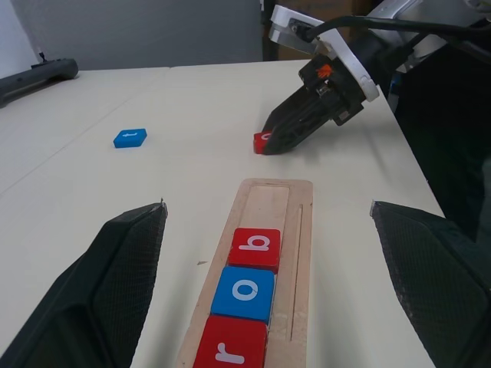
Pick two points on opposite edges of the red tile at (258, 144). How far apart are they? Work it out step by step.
True span ~ 2.1 cm
Opposite edges: (255, 153), (263, 132)
Span in pixels = sqrt((263 - 255)**2 + (153 - 132)**2) = 22 px
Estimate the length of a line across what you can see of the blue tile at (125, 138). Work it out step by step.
True span ~ 3.5 cm
Opposite edges: (113, 139), (146, 137)
Span in pixels = sqrt((146 - 113)**2 + (139 - 137)**2) = 33 px
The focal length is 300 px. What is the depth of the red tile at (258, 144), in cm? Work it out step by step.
Distance = focal length * true span / span in pixels = 300 * 2.1 / 22 = 28.6 cm
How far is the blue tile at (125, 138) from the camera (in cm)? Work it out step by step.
Distance = focal length * true span / span in pixels = 300 * 3.5 / 33 = 31.8 cm
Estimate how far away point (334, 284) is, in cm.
16.7
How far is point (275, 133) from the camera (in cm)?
27.8
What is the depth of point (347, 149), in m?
0.284
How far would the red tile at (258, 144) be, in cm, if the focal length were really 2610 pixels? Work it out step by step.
Distance = focal length * true span / span in pixels = 2610 * 2.1 / 22 = 249.1 cm
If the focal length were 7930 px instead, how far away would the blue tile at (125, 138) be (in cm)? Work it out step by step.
Distance = focal length * true span / span in pixels = 7930 * 3.5 / 33 = 841.1 cm
